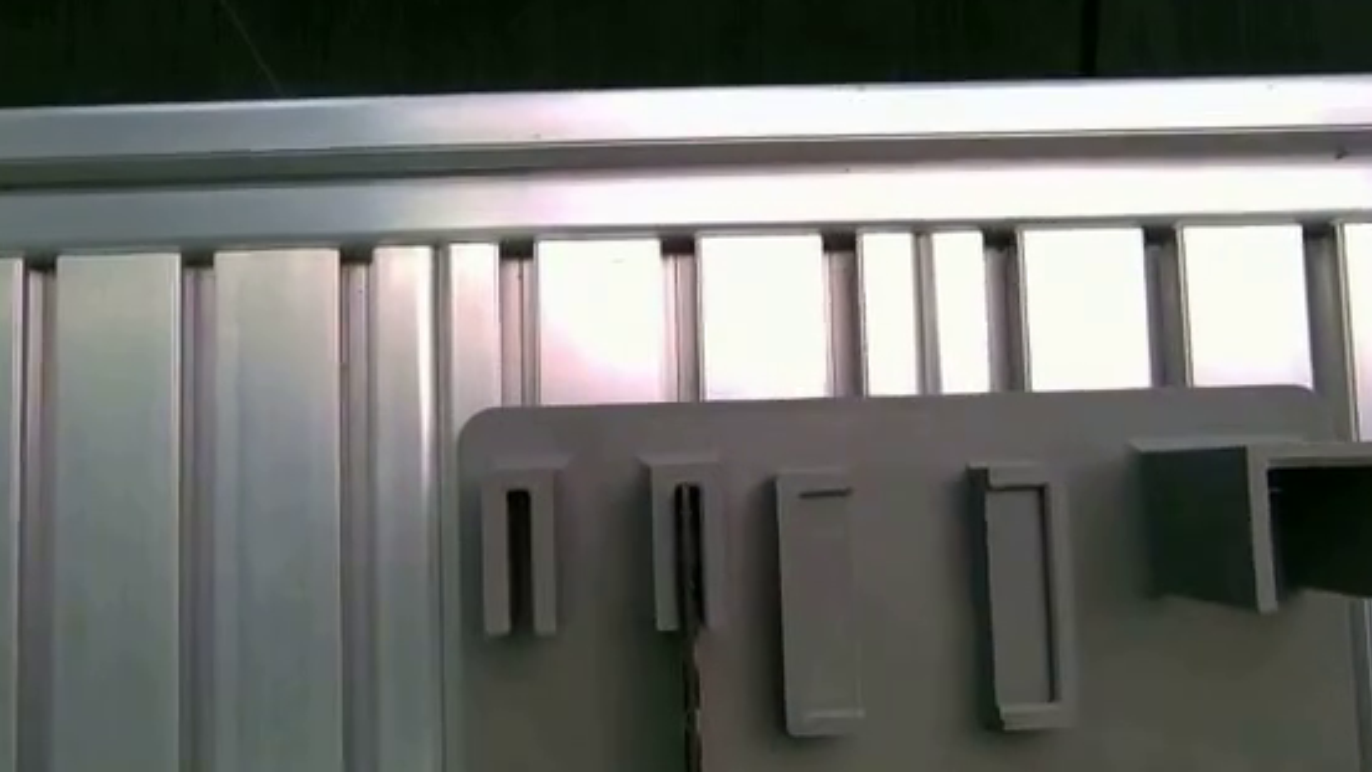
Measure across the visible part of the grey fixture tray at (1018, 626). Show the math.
True size: about 21.2 cm
Opposite edges: (465, 707), (1358, 682)
Size in the image = sqrt((1358 - 465)^2 + (707 - 682)^2) = 893 px
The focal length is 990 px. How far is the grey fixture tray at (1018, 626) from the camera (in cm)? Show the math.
Distance from the camera = focal length * true size / size in the image = 990 * 21.2 / 893 = 23.5 cm
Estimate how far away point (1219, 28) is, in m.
1.082
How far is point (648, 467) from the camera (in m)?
0.222
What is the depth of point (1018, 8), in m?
1.075
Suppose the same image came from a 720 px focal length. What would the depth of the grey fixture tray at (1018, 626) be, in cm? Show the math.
Distance from the camera = focal length * true size / size in the image = 720 * 21.2 / 893 = 17.1 cm
